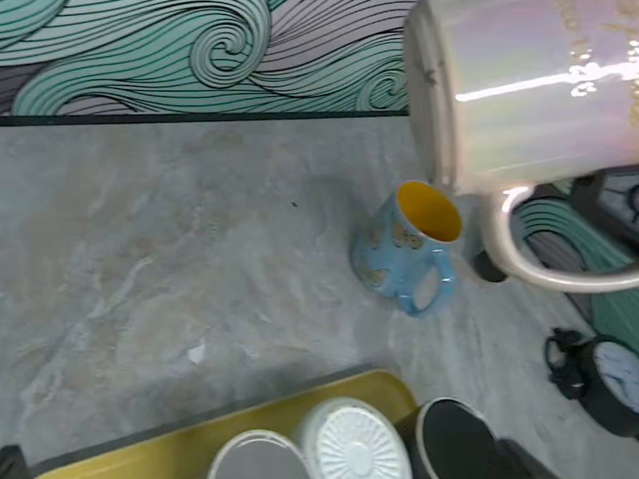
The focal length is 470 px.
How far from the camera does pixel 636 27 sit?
17.4 centimetres

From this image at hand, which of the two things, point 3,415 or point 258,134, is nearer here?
point 3,415

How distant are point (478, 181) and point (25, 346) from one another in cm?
39.4

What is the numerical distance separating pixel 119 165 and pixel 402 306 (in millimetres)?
375

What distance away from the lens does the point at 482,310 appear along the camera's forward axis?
66.1 centimetres

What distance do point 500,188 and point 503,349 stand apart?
477 mm

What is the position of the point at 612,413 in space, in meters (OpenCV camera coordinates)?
(0.332, 0.184, 0.618)

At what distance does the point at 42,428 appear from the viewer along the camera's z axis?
36.7cm

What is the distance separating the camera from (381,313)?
0.587m

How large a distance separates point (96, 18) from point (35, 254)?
268 mm

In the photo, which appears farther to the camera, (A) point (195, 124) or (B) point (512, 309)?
(B) point (512, 309)

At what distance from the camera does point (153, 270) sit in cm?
48.7

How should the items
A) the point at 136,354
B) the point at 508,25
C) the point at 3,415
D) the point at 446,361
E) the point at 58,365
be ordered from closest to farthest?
the point at 508,25
the point at 3,415
the point at 58,365
the point at 136,354
the point at 446,361

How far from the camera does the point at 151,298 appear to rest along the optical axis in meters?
0.469

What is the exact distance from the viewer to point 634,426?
0.617m

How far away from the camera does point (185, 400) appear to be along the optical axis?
17.00 inches

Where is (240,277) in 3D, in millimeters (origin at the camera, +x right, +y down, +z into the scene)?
(-93, 39, 530)

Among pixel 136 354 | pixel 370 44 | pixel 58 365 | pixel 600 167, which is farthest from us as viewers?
pixel 370 44

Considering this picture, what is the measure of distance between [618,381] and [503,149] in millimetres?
552

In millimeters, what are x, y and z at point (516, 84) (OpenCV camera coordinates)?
(70, -54, 178)

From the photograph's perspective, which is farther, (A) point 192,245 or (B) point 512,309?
(B) point 512,309

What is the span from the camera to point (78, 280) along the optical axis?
17.51 inches

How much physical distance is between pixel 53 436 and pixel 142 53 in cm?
42.6
